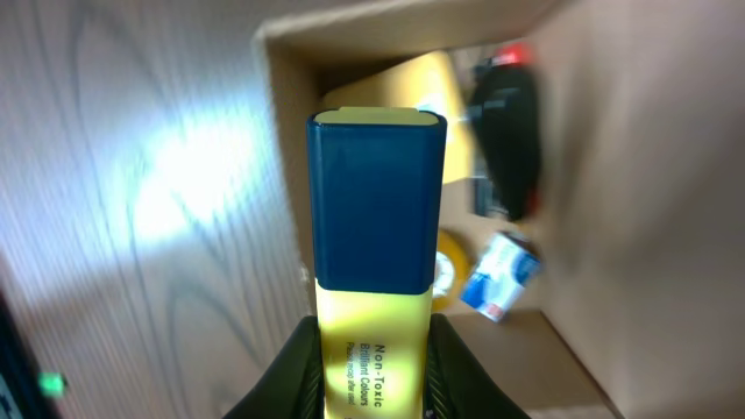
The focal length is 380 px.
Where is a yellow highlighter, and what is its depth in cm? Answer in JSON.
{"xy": [376, 146], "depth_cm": 6.5}
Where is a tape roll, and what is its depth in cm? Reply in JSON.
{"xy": [454, 267], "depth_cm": 24.6}
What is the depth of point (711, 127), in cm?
14.8
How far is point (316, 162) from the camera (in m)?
0.07
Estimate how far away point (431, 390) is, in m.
0.06
